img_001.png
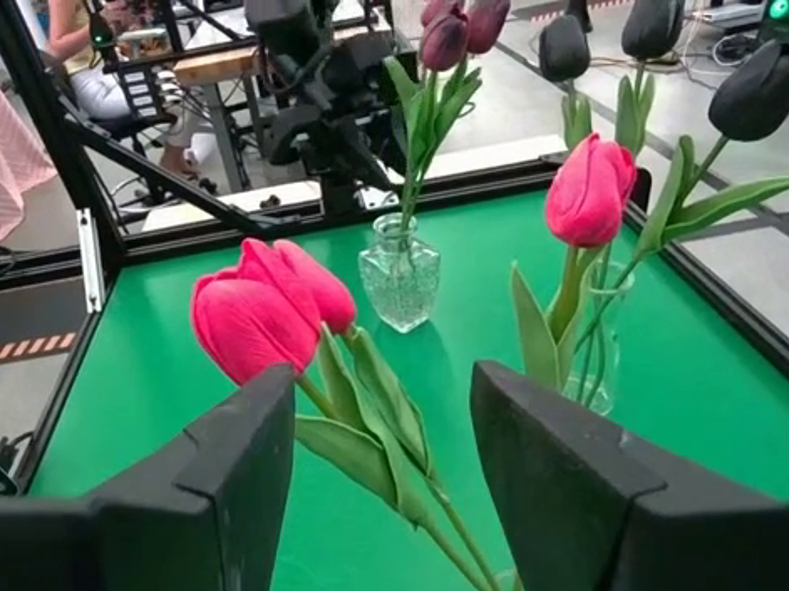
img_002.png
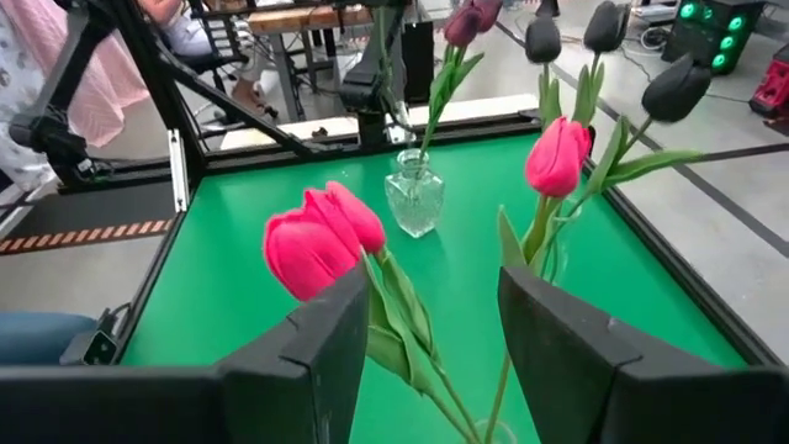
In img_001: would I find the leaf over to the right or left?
right
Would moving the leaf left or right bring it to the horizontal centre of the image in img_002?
left
